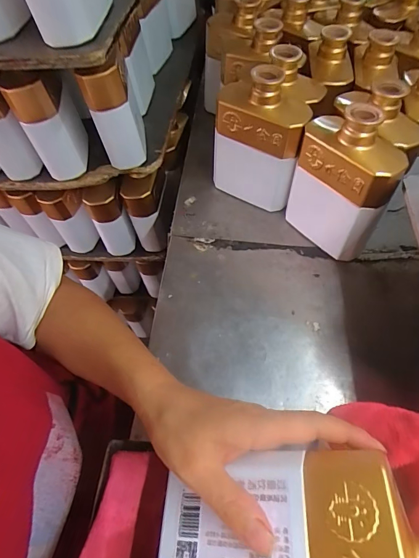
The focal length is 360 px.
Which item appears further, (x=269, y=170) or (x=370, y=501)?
(x=269, y=170)

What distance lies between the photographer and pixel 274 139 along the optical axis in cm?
40.6

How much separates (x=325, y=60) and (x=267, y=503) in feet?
1.61

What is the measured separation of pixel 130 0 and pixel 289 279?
1.626ft

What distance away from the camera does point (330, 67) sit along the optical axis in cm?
46.0

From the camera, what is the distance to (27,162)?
1.734ft

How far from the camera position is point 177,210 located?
0.50 metres

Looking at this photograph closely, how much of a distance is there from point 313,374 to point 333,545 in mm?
192

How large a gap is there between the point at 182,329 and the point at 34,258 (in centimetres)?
16.5

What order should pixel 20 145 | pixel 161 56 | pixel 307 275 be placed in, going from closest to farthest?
pixel 307 275 → pixel 20 145 → pixel 161 56

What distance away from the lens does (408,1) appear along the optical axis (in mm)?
512

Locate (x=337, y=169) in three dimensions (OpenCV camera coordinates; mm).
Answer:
(133, -114, 372)

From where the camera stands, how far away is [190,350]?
14.95 inches

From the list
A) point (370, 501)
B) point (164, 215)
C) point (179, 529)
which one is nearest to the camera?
point (370, 501)

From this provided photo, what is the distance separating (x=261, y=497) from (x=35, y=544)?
7.67 inches

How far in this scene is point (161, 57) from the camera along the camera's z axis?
706 mm

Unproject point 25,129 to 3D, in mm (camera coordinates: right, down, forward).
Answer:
(-247, -202, 480)

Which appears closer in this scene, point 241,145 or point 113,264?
point 241,145

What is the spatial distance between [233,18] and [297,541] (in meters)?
0.62

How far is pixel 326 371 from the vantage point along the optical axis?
364 millimetres

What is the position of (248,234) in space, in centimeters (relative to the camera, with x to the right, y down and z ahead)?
(5.1, -5.8, 47.3)

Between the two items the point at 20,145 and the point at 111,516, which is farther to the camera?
the point at 20,145

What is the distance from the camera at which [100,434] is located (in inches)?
14.75
